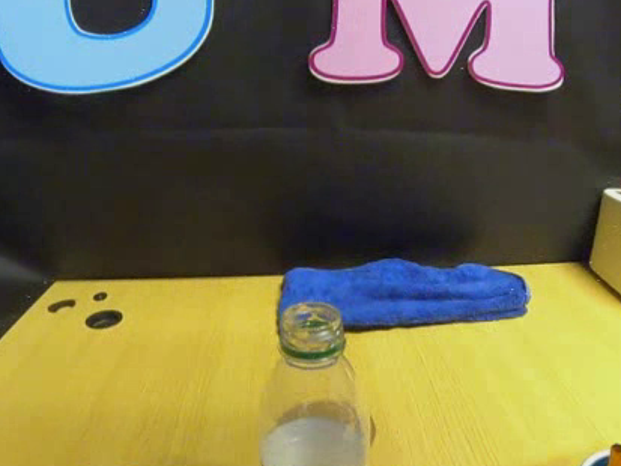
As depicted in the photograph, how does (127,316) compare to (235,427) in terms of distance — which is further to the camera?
(127,316)

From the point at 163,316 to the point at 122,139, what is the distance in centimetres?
28.0

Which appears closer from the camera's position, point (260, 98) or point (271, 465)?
point (271, 465)

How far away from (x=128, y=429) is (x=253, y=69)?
48.7 centimetres

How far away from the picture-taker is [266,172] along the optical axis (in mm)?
633

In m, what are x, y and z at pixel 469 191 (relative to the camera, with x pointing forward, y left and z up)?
(0.682, -0.236, 0.071)

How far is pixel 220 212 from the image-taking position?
2.150 ft

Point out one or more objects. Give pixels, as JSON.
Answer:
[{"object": "uncapped water bottle", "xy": [315, 438]}]

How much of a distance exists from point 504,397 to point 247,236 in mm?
419

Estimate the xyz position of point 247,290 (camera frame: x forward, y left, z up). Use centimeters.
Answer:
(70.6, 9.3, -9.8)

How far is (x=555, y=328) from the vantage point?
0.586 metres

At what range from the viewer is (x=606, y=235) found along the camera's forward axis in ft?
2.340

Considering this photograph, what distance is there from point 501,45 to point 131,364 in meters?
0.667

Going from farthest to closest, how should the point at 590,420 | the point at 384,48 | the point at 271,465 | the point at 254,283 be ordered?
1. the point at 254,283
2. the point at 384,48
3. the point at 590,420
4. the point at 271,465

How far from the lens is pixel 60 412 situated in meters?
0.429

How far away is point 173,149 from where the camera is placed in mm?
601

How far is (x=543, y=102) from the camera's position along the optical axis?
2.048 ft

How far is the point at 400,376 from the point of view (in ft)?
1.647
